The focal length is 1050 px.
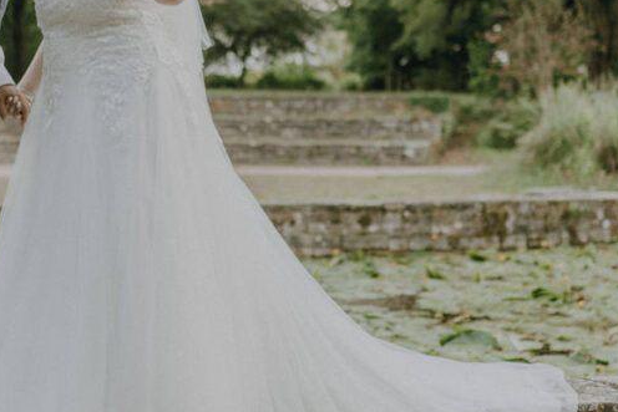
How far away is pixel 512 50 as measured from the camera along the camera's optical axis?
16.6m

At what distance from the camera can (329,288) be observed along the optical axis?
5929 millimetres

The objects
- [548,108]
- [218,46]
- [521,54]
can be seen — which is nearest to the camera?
[548,108]

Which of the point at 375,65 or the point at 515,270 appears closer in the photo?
the point at 515,270

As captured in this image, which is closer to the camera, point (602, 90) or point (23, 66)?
point (602, 90)

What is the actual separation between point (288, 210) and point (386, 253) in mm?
786

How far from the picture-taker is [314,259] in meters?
7.11

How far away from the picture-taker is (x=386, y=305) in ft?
17.8

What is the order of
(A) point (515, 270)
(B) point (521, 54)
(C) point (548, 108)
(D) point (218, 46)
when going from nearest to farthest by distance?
1. (A) point (515, 270)
2. (C) point (548, 108)
3. (B) point (521, 54)
4. (D) point (218, 46)

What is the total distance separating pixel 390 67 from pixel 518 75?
6.39m

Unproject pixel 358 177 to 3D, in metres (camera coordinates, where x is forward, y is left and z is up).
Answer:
(11.31, -0.52, 0.31)

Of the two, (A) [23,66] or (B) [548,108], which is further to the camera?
(A) [23,66]

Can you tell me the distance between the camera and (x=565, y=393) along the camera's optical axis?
9.40 ft

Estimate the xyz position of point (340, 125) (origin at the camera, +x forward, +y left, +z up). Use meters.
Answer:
(15.06, -0.45, 1.16)

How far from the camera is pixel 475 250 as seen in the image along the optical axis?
755cm

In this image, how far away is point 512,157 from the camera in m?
12.3

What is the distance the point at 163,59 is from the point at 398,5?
1857cm

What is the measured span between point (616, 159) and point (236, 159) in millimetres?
5126

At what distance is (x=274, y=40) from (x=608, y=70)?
24.8ft

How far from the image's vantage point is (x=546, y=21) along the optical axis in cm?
1676

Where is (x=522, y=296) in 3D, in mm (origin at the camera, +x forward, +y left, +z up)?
(5723, -1133, -480)

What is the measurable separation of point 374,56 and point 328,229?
15946 millimetres

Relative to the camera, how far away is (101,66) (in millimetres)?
2597
